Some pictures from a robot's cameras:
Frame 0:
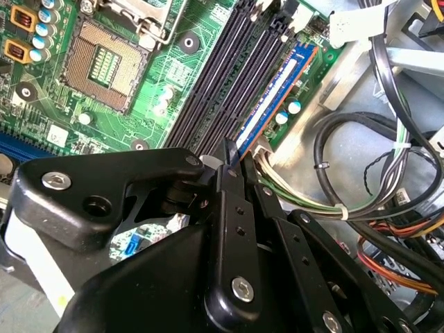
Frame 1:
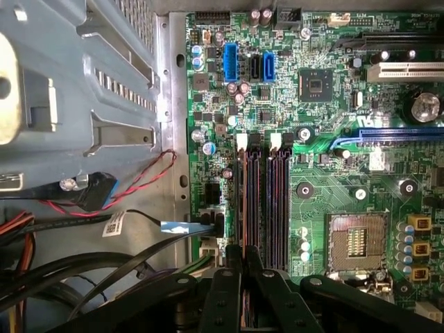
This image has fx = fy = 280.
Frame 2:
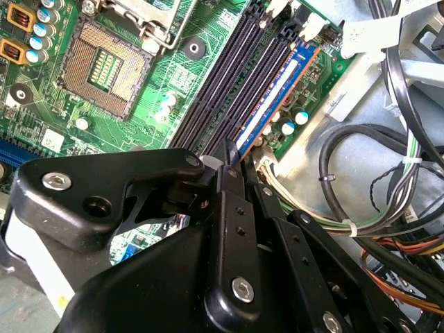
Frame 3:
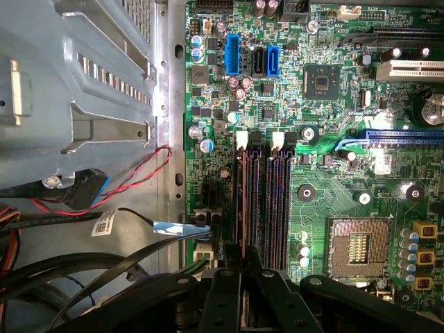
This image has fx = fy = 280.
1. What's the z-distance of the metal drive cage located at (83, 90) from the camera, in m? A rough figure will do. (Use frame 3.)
Estimated at 0.08 meters.
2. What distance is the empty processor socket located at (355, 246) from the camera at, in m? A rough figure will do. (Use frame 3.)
Its depth is about 0.19 meters.
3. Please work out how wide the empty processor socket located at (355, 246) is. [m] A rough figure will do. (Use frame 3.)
Roughly 0.04 meters.
